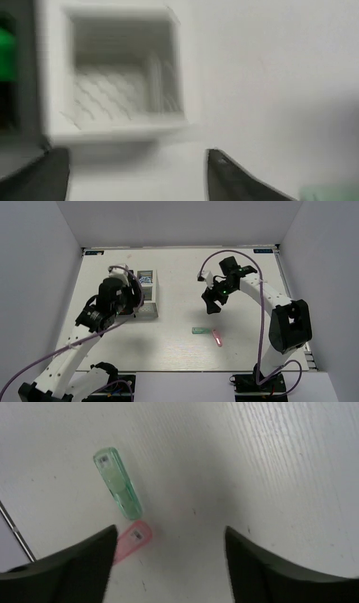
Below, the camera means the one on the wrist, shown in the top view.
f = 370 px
fingertip plane to the white box at (114,27):
0.152 meters.
required lateral move for the white box at (114,27):
Left.
